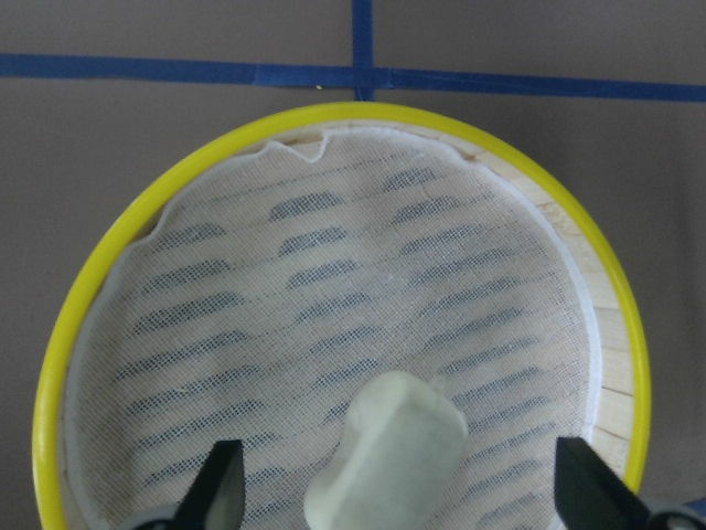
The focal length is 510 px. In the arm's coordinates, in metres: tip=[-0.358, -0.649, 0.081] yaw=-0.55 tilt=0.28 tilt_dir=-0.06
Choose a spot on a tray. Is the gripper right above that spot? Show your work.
Tray: pixel (353, 110)
Where the gripper would land: (356, 411)
Gap right in the picture ≈ -0.008 m
Gap up in the picture ≈ 0.114 m
Picture right, in the arm's axes = (cos(yaw), sin(yaw)) = (cos(-0.55), sin(-0.55)) = (0.853, -0.523)
Picture up, in the arm's axes = (-sin(yaw), cos(yaw)) = (0.523, 0.853)
Move = gap right × picture right + gap up × picture up = -0.008 × (0.853, -0.523) + 0.114 × (0.523, 0.853) = (0.053, 0.101) m
Target = tip + move = (-0.358, -0.649) + (0.053, 0.101) = (-0.305, -0.548) m
Distance to move = √(0.053² + 0.101²) = 0.114 m
Lined up (within 0.02 m)? 0.114 ≥ 0.02, so no
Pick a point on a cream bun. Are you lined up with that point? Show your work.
Cream bun: pixel (386, 441)
Where the gripper would land: (356, 411)
Gap right in the picture ≈ 0.010 m
Gap up in the picture ≈ -0.011 m
Picture right, in the arm's axes = (cos(yaw), sin(yaw)) = (cos(-0.55), sin(-0.55)) = (0.853, -0.523)
Picture up, in the arm's axes = (-sin(yaw), cos(yaw)) = (0.523, 0.853)
Move = gap right × picture right + gap up × picture up = 0.010 × (0.853, -0.523) + (-0.011) × (0.523, 0.853) = (0.003, -0.015) m
Target = tip + move = (-0.358, -0.649) + (0.003, -0.015) = (-0.355, -0.664) m
Distance to move = √(0.003² + (-0.015)²) = 0.015 m
Lined up (within 0.02 m)? 0.015 < 0.02, so yes
